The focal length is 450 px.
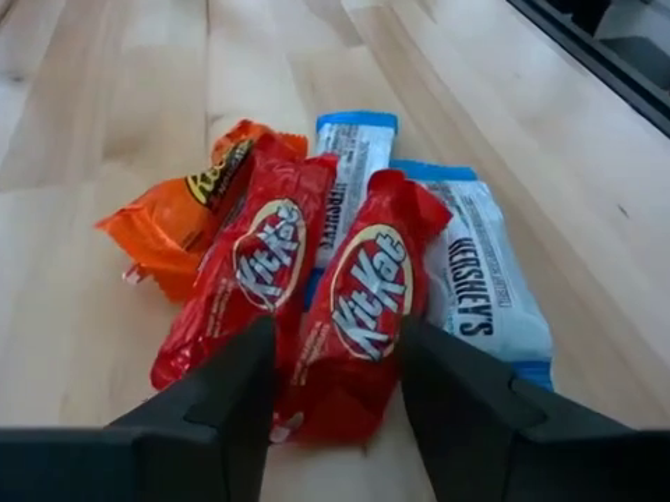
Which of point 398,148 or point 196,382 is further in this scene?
point 398,148

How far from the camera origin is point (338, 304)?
0.107m

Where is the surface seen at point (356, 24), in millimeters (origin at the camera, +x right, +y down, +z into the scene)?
(12, -132, 265)

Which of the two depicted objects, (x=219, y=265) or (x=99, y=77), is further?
(x=99, y=77)

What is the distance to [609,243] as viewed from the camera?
156 millimetres

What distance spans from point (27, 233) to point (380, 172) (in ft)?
0.421

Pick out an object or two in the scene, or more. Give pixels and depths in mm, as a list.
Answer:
- orange packet [175, 209]: 134 mm

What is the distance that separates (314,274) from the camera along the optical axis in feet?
0.430

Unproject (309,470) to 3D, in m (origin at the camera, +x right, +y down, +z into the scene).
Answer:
(-0.006, 0.053, 0.107)

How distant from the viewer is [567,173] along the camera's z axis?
7.03 inches

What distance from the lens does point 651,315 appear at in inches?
5.42

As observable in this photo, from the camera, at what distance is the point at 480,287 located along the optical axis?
0.122 m

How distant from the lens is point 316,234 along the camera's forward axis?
13.4cm

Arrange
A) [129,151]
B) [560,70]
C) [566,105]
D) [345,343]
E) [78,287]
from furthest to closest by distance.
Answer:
[560,70] > [566,105] > [129,151] > [78,287] > [345,343]

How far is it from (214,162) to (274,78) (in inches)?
3.60

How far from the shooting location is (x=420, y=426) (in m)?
0.092

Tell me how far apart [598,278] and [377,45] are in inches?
6.62

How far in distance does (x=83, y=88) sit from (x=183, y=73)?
0.051 metres
